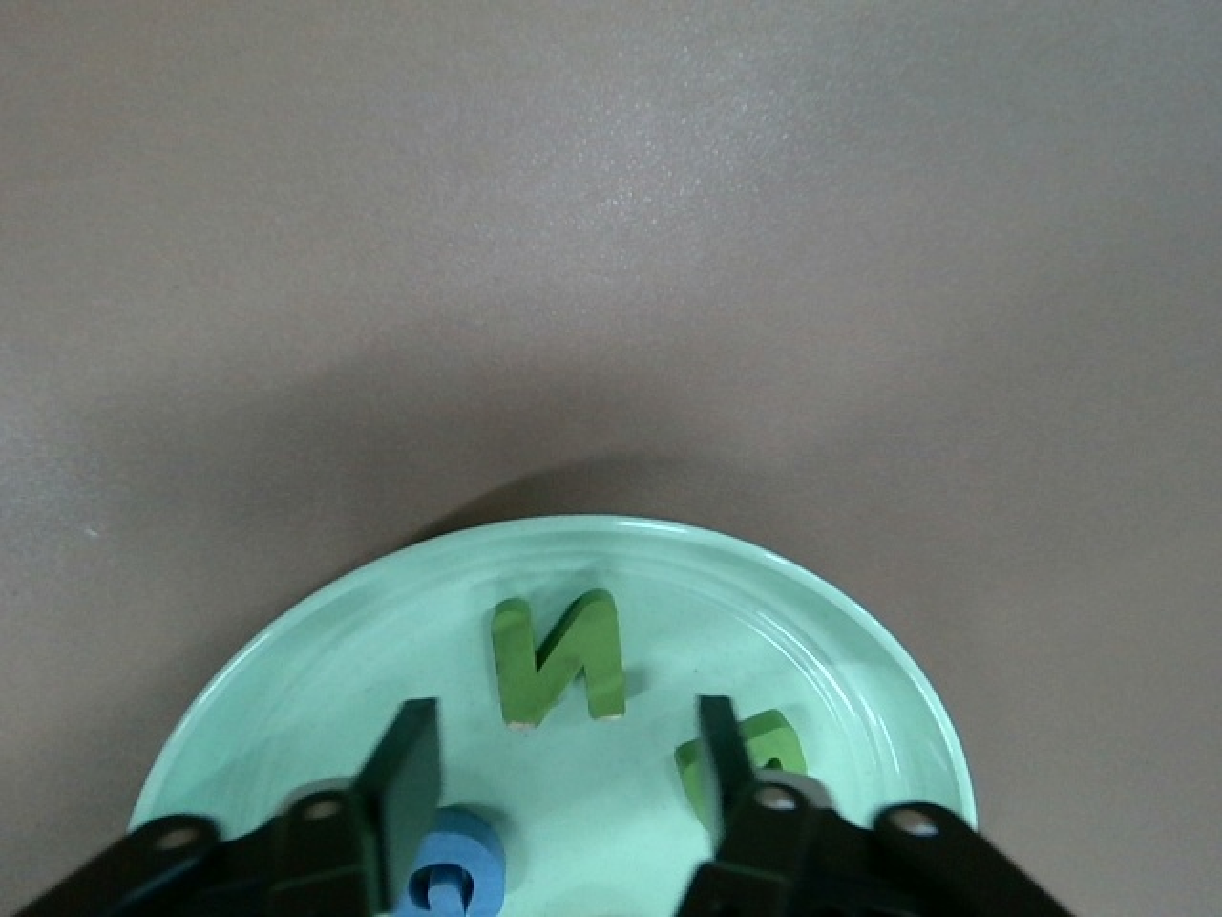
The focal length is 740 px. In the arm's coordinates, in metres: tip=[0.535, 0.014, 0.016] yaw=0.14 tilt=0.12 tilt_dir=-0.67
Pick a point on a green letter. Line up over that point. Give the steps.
Green letter: pixel (583, 644)
Spot straight below the gripper: (564, 700)
Gap right in the picture ≈ 0.005 m
Gap up in the picture ≈ 0.013 m
Picture right, in the arm's axes = (cos(yaw), sin(yaw)) = (cos(0.14), sin(0.14)) = (0.990, 0.140)
Picture up, in the arm's axes = (-sin(yaw), cos(yaw)) = (-0.140, 0.990)
Move = gap right * picture right + gap up * picture up = 0.005 * (0.990, 0.140) + 0.013 * (-0.140, 0.990) = (0.003, 0.014) m
Goal = tip + move = (0.535, 0.014) + (0.003, 0.014) = (0.538, 0.028) m
Length of the move = sqrt(0.003^2 + 0.014^2) = 0.014 m
Lined up before the move (within 0.02 m)? 0.014 < 0.02, so yes
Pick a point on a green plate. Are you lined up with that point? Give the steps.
Green plate: pixel (604, 839)
Spot straight below the gripper: (564, 700)
Gap right in the picture ≈ 0.010 m
Gap up in the picture ≈ -0.045 m
Picture right, in the arm's axes = (cos(yaw), sin(yaw)) = (cos(0.14), sin(0.14)) = (0.990, 0.140)
Picture up, in the arm's axes = (-sin(yaw), cos(yaw)) = (-0.140, 0.990)
Move = gap right * picture right + gap up * picture up = 0.010 * (0.990, 0.140) + (-0.045) * (-0.140, 0.990) = (0.016, -0.043) m
Goal = tip + move = (0.535, 0.014) + (0.016, -0.043) = (0.551, -0.029) m
Length of the move = sqrt(0.016^2 + (-0.043)^2) = 0.046 m
Lined up (within 0.02 m)? 0.046 >= 0.02, so no
